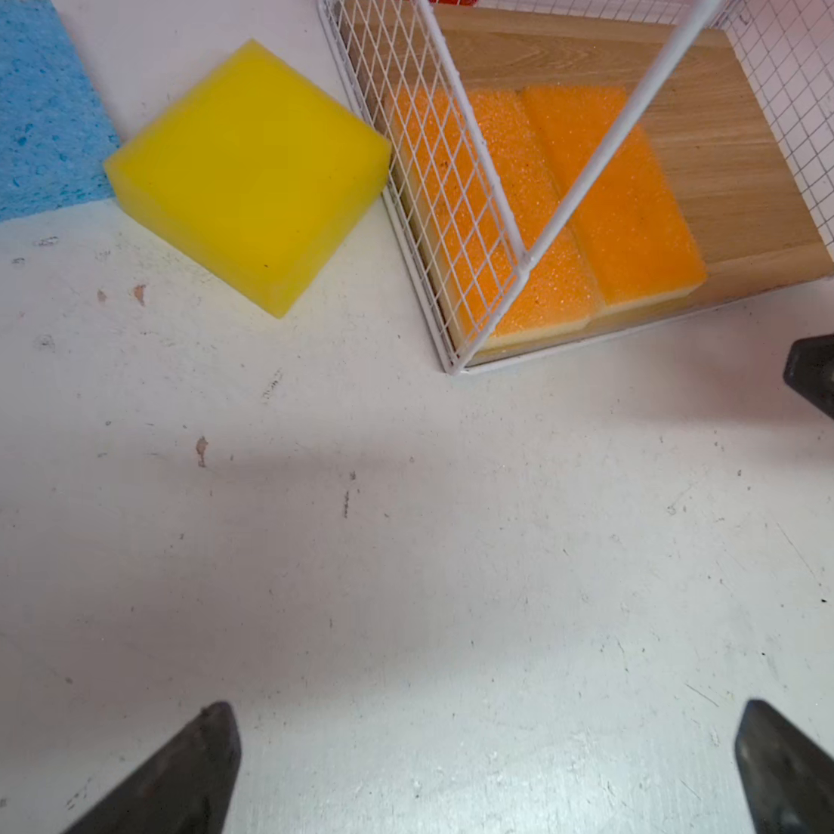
<question>Relative to the yellow sponge at (251,174), is a rightward gripper move in the camera view a move away from or toward it?</question>
<answer>Away from</answer>
<question>Which way in the image should the orange rectangular foam sponge at (629,224) be dragged so it ends up nearer the yellow sponge at (251,174), left or right?</question>
<answer>Left</answer>
